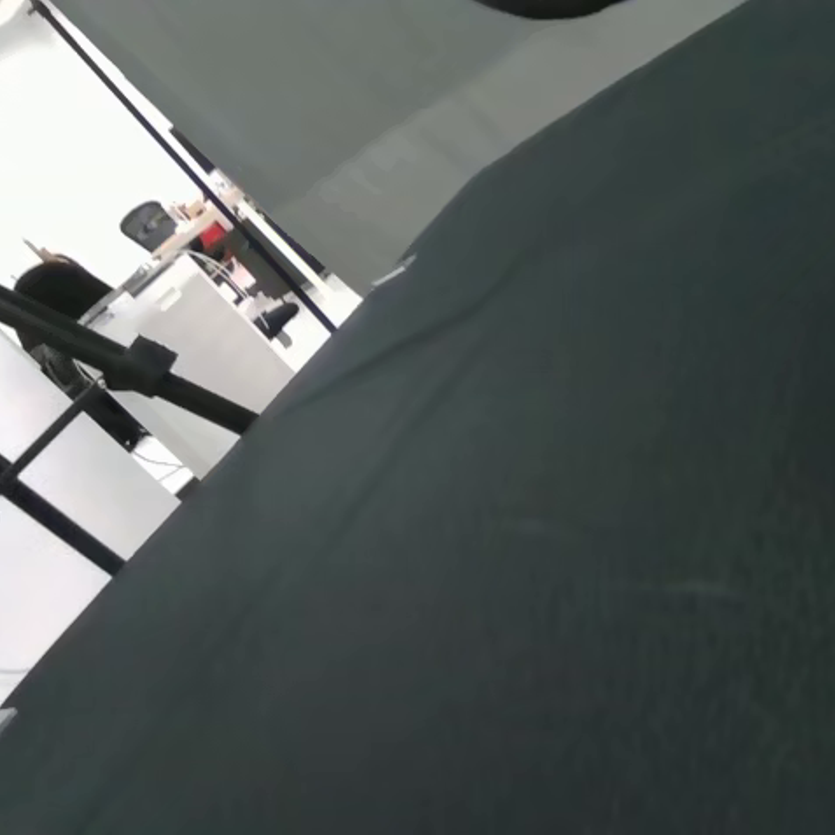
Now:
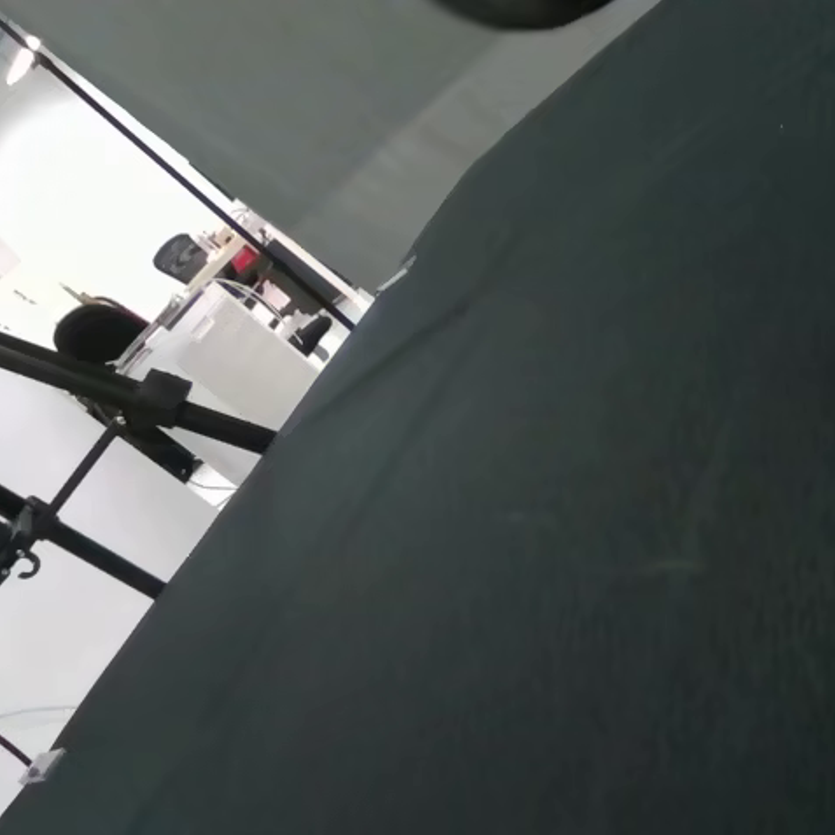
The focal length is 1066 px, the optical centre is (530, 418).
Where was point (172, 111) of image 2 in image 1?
[168, 79]
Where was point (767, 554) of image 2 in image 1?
[803, 586]
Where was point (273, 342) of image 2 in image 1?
[239, 321]
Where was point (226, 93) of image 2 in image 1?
[226, 69]
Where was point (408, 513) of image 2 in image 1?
[409, 509]
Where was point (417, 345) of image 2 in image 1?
[417, 344]
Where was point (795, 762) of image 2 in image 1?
[832, 788]
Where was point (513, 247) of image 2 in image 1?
[525, 259]
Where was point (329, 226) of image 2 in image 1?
[312, 214]
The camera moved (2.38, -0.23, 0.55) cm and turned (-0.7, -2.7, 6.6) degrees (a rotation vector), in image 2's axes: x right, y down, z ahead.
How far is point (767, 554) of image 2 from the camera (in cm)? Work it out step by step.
Same point in image 1: (803, 586)
Lens distortion: small
With the camera's turn undone = (803, 586) rotated by (0.7, 2.7, -6.6) degrees = (874, 539)
Shift in x = 874 - 767 = 107 px
Pixels from centre = 874 - 530 = 344 px
Depth = (focal length * move right - pixels from centre * move ahead) / shift = (1066 * 2.38 - 344 * 0.55) / 107 = (2537.08 - 189.2) / 107 = 2347.88 / 107 = 21.9 cm
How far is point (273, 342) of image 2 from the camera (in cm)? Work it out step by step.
Same point in image 1: (239, 321)
Lens distortion: small
With the camera's turn undone = (239, 321) rotated by (0.7, 2.7, -6.6) degrees = (282, 340)
Shift in x = 282 - 273 = 9 px, too small to triangulate
Depth by eye ≈ 276.9 cm
